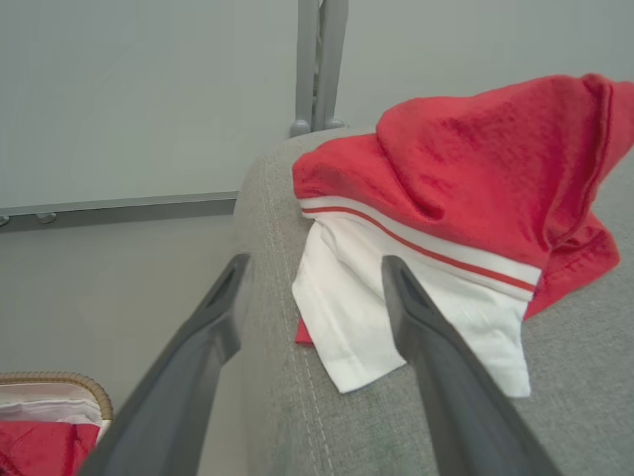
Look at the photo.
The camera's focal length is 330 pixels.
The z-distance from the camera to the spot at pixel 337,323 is 7.3 inches.
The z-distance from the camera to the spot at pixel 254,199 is 12.6 inches.
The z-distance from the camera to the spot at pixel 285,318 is 8.6 inches.
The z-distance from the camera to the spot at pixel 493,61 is 24.8 inches.
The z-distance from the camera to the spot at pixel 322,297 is 7.7 inches.
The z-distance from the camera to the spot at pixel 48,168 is 22.5 inches.
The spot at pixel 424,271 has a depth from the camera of 6.8 inches.
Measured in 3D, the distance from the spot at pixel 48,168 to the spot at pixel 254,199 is 20.3 inches.
